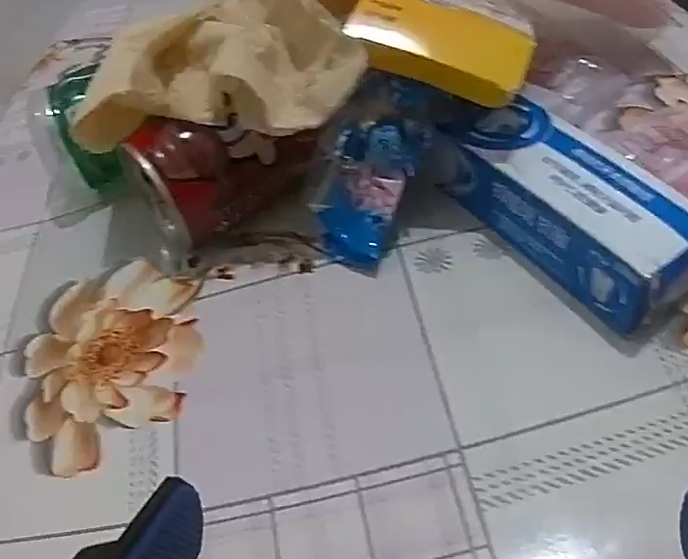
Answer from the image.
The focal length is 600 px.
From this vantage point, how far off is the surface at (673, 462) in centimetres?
Approx. 16.4 cm

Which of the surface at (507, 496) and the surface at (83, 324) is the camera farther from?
The surface at (83, 324)

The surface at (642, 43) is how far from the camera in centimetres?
Approx. 30.2 cm

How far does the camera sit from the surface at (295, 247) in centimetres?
Approx. 26.6 cm

